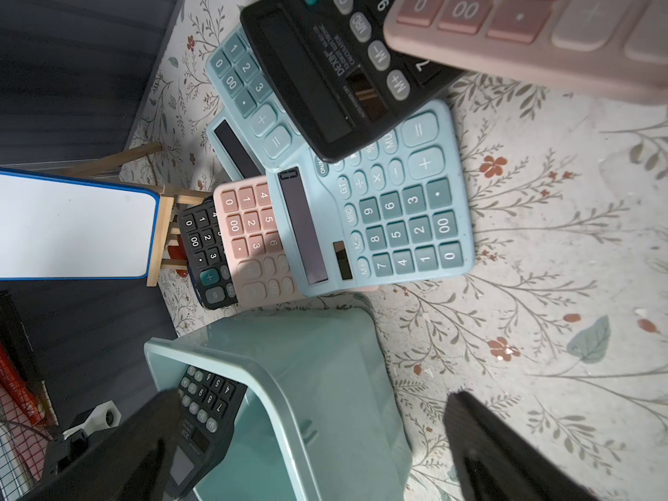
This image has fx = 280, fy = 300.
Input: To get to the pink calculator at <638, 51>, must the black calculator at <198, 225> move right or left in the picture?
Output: right
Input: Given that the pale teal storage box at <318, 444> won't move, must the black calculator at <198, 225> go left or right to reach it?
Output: right
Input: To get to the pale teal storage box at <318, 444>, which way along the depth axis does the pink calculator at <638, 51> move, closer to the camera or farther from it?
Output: farther
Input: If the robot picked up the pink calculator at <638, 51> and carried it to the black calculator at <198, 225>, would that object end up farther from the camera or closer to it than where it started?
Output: farther
